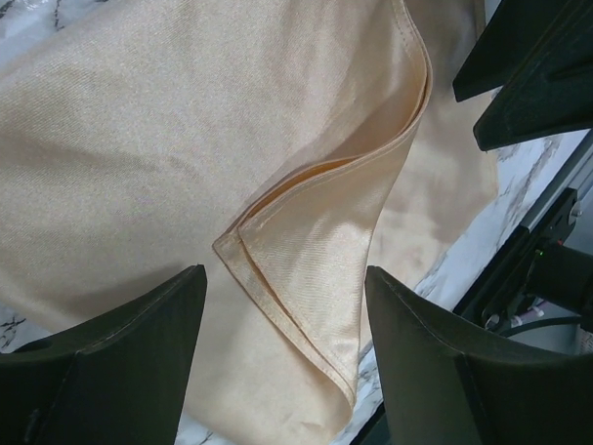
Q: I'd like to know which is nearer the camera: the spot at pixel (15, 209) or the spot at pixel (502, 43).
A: Between the spot at pixel (15, 209) and the spot at pixel (502, 43), the one that comes first in depth is the spot at pixel (15, 209).
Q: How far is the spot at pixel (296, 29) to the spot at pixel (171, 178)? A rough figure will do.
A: A string stretched from the spot at pixel (296, 29) to the spot at pixel (171, 178) would measure 83 millimeters.
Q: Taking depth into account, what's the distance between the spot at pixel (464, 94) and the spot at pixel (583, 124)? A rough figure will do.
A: The distance separating the spot at pixel (464, 94) and the spot at pixel (583, 124) is roughly 84 millimeters.
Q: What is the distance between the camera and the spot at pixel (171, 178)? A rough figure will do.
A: The photo places the spot at pixel (171, 178) at a depth of 152 millimeters.
